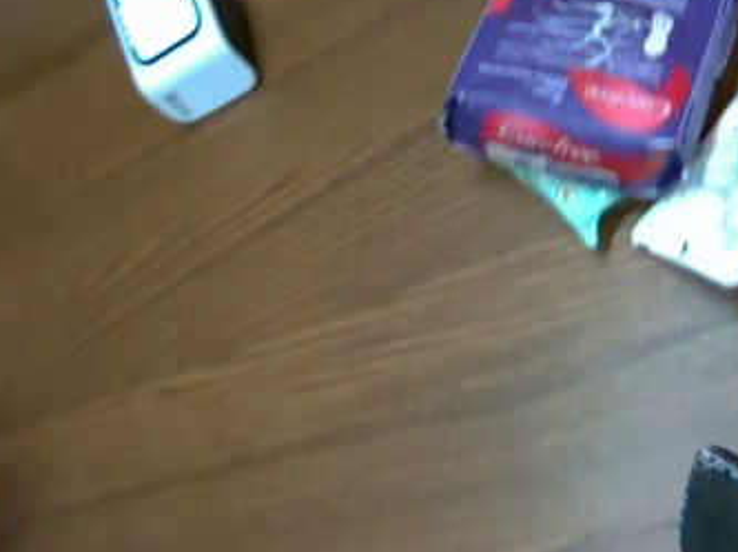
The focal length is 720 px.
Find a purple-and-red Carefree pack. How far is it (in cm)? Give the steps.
Pixel: (599, 45)
Opposite edges: (477, 31), (711, 91)
Span in pixels = √((711 - 477)² + (91 - 31)²) = 242 px
Actual span ≈ 12.5 cm
Distance = focal length · actual span / span in pixels = 720 · 12.5 / 242 = 37.2 cm
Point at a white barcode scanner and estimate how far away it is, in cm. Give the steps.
Pixel: (176, 14)
Opposite edges: (125, 55), (234, 1)
Span in pixels = √((234 - 125)² + (55 - 1)²) = 122 px
Actual span ≈ 10.1 cm
Distance = focal length · actual span / span in pixels = 720 · 10.1 / 122 = 59.6 cm
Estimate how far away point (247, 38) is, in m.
0.61
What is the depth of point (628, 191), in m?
0.38
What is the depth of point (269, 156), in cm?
57.5
